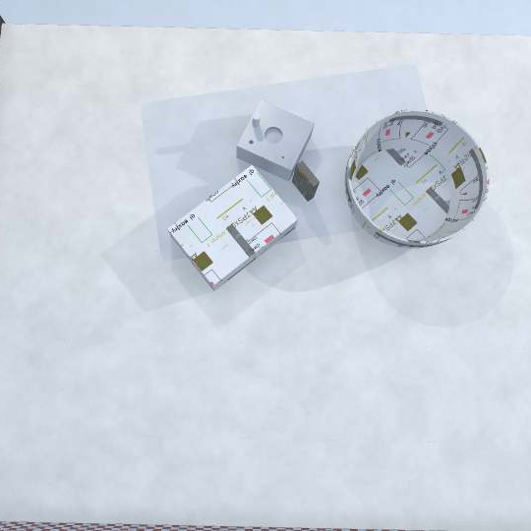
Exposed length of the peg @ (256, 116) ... 35 mm
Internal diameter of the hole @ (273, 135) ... 35 mm
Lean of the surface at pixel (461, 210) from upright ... 17°
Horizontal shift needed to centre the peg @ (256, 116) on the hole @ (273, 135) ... 41 mm
